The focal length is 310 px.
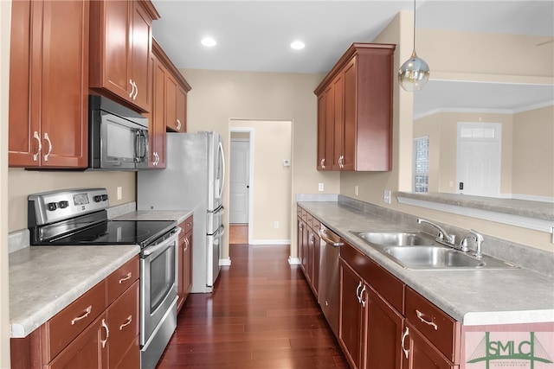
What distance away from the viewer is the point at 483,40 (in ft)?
9.48

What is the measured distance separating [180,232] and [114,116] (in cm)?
126

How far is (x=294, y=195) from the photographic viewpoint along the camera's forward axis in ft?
14.2

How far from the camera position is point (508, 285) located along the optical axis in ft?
3.84

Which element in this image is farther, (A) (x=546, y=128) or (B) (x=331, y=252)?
(A) (x=546, y=128)

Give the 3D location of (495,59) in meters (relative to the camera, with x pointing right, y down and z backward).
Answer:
(2.10, -1.21, -2.93)

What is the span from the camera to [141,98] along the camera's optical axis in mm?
2213

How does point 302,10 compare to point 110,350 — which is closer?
point 110,350

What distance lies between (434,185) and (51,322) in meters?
5.75

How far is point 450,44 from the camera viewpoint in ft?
9.37

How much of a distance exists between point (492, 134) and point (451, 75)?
3273mm

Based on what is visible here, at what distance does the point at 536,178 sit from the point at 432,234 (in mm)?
4215

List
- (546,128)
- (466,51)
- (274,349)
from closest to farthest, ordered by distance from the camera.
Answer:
1. (274,349)
2. (466,51)
3. (546,128)

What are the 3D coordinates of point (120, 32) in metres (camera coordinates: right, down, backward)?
(-0.95, -0.92, -1.85)

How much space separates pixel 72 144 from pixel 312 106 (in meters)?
3.31

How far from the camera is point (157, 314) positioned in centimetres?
208

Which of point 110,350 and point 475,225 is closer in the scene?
point 110,350

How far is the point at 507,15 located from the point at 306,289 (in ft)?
10.5

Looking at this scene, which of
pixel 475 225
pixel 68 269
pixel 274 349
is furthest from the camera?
pixel 274 349

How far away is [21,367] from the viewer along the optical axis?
90 cm

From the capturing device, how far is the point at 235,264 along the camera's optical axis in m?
4.39

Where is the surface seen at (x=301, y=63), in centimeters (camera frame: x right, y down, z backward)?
(32, -155, -390)

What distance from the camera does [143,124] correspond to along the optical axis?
2348 millimetres
